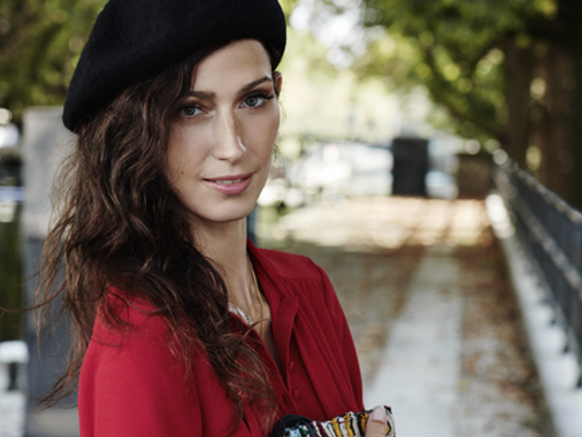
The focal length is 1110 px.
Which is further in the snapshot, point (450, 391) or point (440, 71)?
point (440, 71)

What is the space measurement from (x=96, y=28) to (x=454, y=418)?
23.5ft

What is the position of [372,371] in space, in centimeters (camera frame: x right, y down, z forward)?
(72, 135, 983)

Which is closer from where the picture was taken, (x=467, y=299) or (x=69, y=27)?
(x=467, y=299)

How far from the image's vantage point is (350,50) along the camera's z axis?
28.7 metres

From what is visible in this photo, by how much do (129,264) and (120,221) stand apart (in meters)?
0.07

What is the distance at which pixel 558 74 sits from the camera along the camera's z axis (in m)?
21.9

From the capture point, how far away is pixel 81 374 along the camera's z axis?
1461mm

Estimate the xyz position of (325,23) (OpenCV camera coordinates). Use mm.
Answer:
(768, -4309, 24779)

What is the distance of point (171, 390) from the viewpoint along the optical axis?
1.40 meters

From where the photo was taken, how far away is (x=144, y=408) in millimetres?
1373

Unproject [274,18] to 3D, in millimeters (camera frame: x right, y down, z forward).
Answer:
(-24, -295, 1647)

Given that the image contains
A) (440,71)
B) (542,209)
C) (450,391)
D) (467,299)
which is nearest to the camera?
(450,391)

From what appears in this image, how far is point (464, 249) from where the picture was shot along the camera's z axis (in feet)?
67.6

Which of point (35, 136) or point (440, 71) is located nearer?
point (35, 136)

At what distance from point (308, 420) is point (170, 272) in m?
0.28

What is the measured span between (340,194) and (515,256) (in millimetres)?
16494

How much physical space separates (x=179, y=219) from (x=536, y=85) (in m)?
30.4

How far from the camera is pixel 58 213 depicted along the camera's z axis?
1887 mm

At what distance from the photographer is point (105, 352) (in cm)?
142

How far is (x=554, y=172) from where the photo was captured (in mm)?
20565

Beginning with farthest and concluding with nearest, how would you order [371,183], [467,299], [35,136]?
1. [371,183]
2. [467,299]
3. [35,136]

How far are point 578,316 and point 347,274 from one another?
27.1 feet
